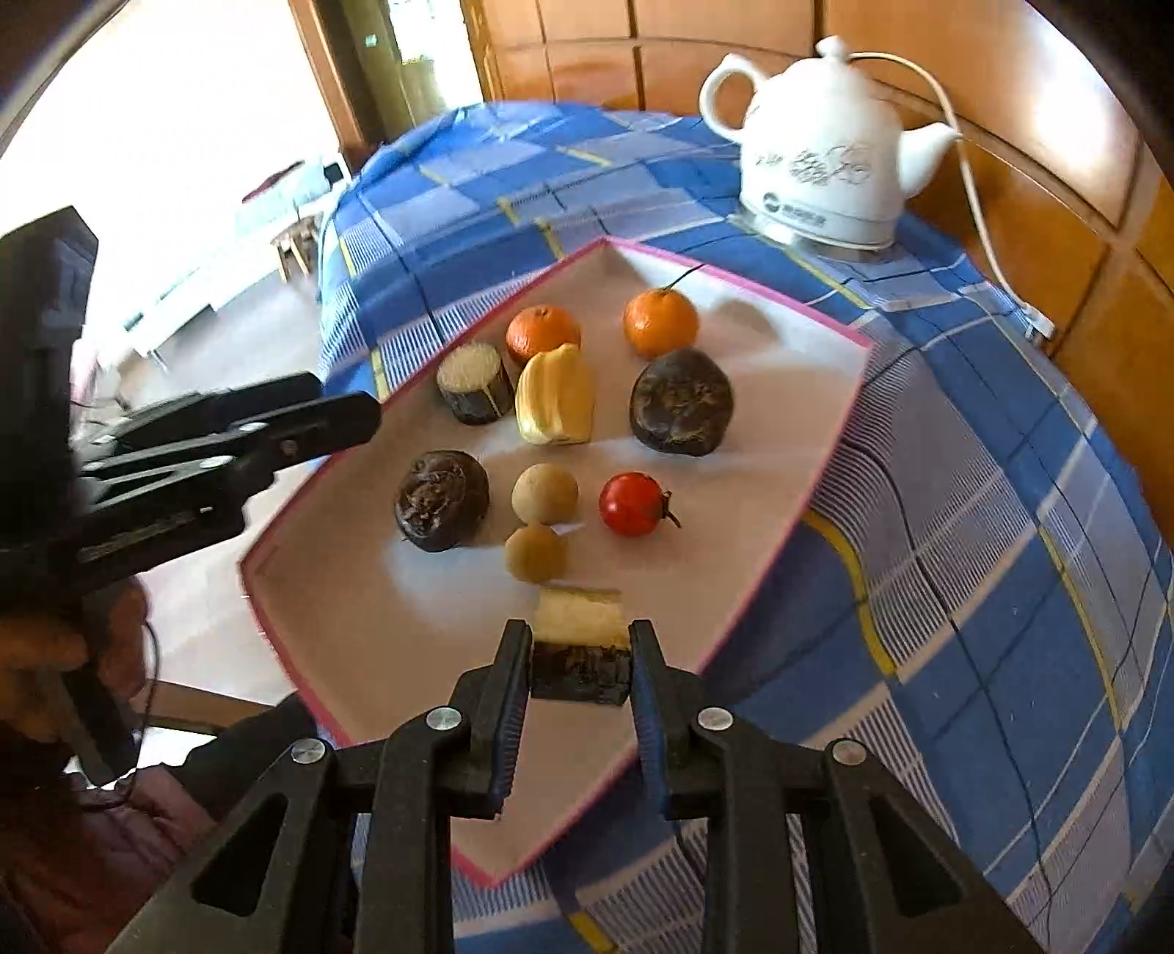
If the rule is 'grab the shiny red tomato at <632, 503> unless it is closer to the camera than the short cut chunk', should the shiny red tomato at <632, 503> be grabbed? yes
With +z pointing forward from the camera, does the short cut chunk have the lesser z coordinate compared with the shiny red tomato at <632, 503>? yes
